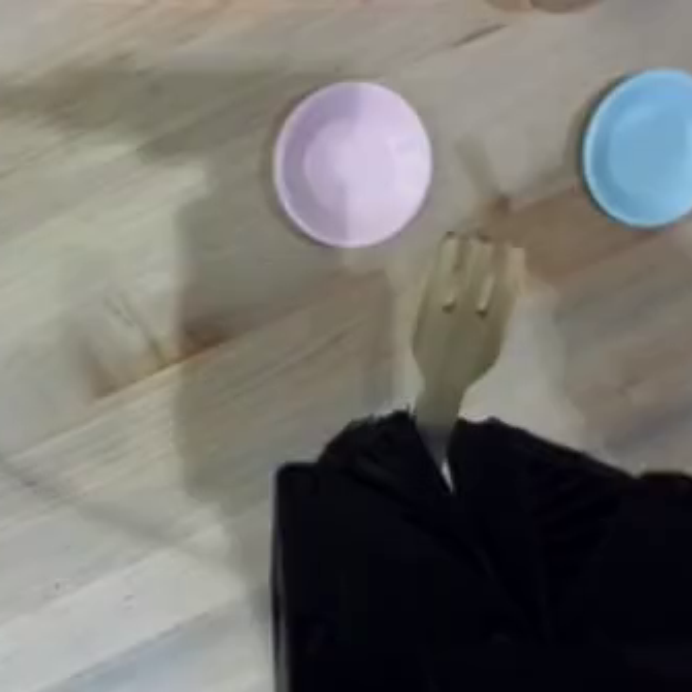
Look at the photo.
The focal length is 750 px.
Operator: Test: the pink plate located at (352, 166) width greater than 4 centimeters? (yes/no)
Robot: yes
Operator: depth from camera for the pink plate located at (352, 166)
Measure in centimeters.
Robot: ~37.7 centimeters
